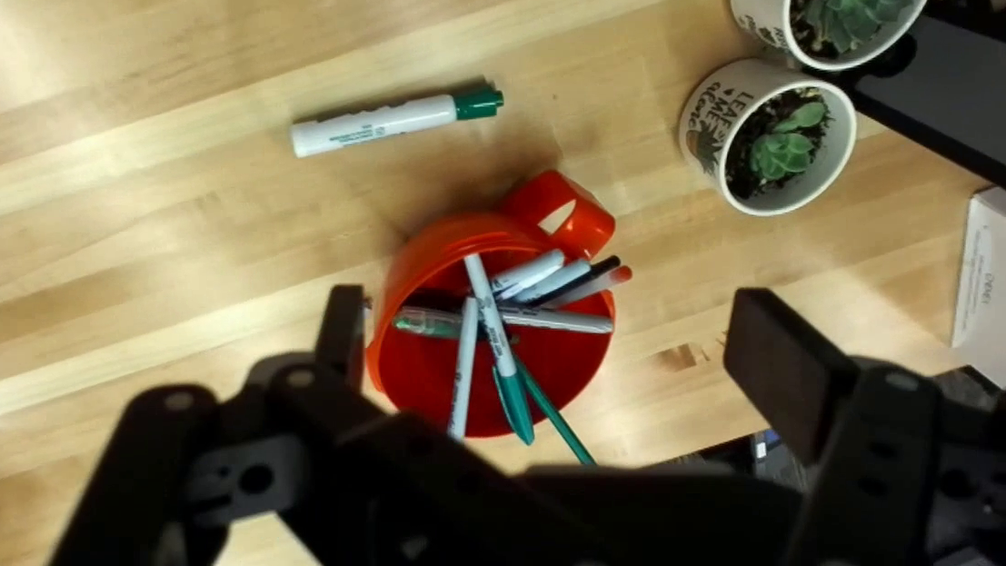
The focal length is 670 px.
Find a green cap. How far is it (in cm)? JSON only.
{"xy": [477, 104], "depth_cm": 36.6}
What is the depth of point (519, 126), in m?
0.397
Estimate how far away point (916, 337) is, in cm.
55.1
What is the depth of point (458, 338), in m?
0.385
